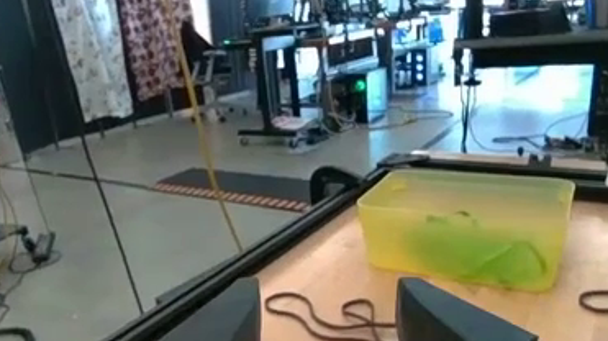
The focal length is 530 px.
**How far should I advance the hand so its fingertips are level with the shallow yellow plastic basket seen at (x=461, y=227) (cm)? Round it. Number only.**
34

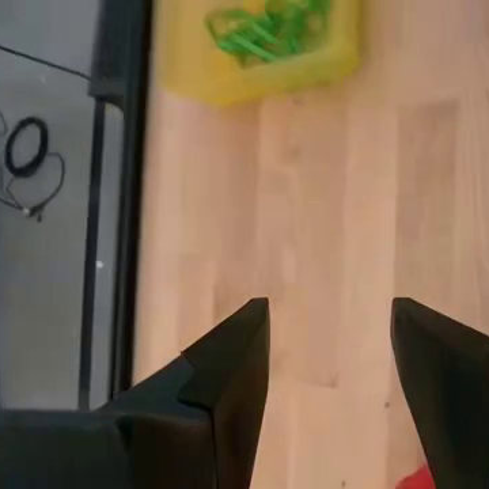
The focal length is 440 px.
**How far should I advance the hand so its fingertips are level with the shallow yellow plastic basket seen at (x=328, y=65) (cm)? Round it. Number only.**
31

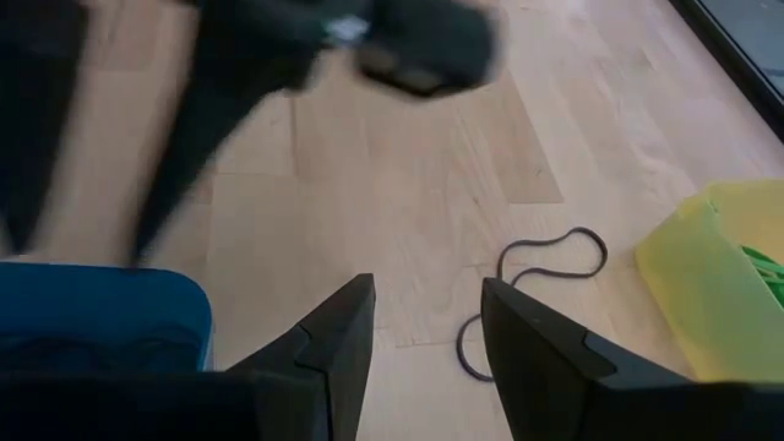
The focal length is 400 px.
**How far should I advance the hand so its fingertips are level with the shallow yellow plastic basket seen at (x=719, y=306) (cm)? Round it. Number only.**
9

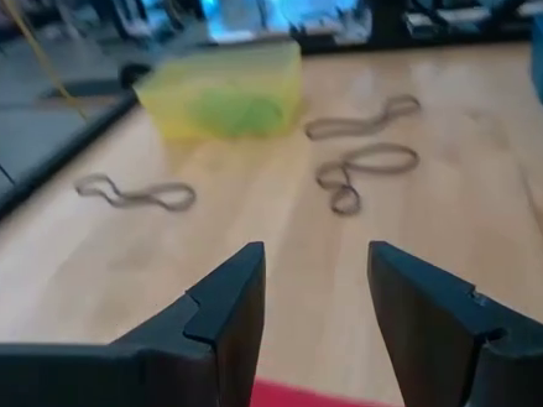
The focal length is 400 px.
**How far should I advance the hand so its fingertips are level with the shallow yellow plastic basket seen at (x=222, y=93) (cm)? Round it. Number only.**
36

